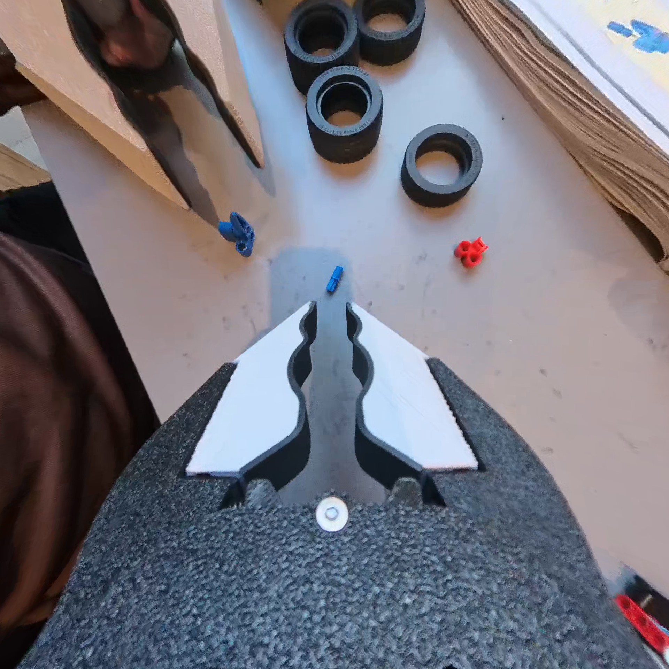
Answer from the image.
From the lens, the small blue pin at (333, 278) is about 16.5 cm away.
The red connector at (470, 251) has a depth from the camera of 15.8 cm.
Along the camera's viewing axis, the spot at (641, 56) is 13.5 cm out.
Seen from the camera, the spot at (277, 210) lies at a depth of 17.6 cm.
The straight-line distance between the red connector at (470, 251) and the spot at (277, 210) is 11.8 cm.
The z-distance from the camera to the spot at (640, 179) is 14.2 cm.
